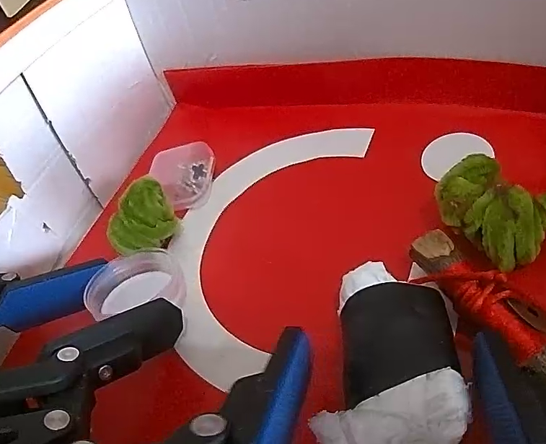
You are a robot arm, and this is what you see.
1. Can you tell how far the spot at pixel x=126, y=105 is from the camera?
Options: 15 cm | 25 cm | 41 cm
25 cm
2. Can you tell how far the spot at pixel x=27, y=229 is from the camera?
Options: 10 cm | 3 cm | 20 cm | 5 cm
20 cm
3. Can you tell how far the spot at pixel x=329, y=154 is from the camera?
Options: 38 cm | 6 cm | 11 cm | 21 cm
21 cm
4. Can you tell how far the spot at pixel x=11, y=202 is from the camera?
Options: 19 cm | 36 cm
19 cm
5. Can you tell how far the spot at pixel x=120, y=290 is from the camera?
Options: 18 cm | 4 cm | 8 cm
18 cm
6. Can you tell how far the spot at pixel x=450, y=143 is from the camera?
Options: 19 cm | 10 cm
19 cm
